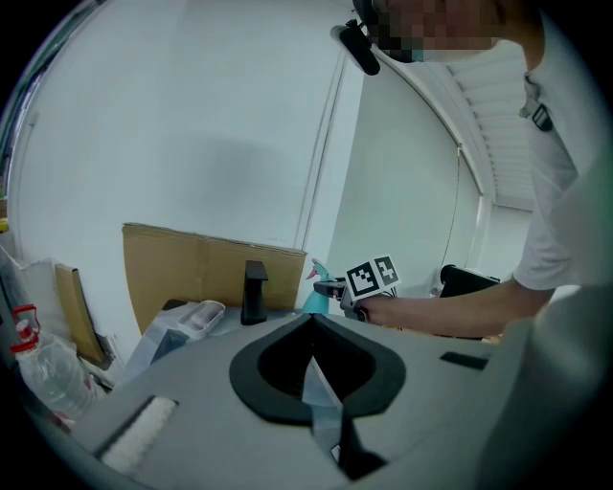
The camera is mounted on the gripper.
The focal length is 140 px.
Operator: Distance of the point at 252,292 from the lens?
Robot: Maybe 31.7 cm.
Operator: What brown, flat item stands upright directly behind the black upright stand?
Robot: A sheet of cardboard
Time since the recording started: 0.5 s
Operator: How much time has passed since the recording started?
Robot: 0.5 seconds have passed since the recording started.
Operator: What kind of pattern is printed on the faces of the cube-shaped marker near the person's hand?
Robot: Black and white square codes
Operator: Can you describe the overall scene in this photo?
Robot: A fisheye view shows a grey surface with a few items on it, set in a room with pale walls. A person in white leans in from the right, one arm stretched toward a device carrying a cube-shaped marker. A piece of brown cardboard stands behind the items, and a large clear plastic bottle sits at the left.
